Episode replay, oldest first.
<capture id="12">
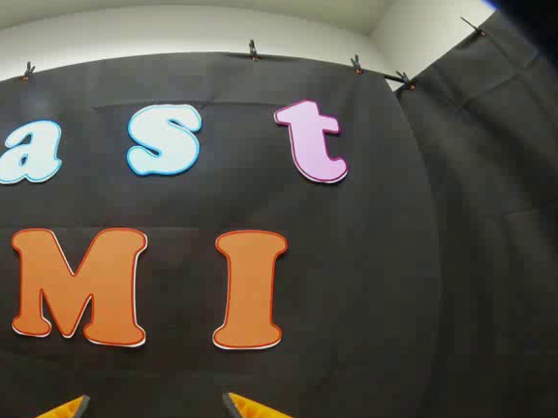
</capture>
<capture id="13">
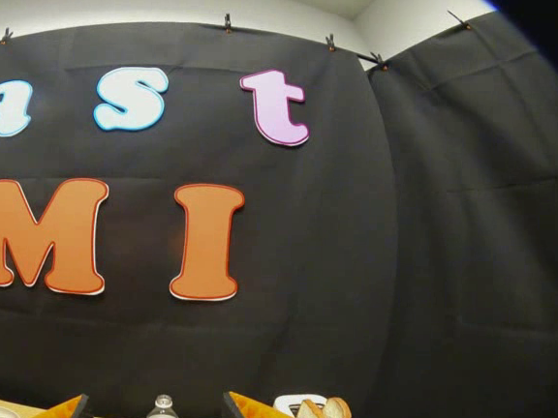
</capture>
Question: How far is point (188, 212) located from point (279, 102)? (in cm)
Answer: About 43.6cm.

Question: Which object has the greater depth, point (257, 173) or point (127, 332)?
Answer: Point (257, 173).

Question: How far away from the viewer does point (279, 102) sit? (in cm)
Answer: About 82.6cm.

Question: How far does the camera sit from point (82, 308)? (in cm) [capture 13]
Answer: About 56.1cm.

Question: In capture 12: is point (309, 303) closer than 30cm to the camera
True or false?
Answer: False.

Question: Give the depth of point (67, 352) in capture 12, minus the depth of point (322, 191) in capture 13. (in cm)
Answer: -29.9cm.

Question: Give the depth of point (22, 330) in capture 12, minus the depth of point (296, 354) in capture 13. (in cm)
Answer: -23.8cm.

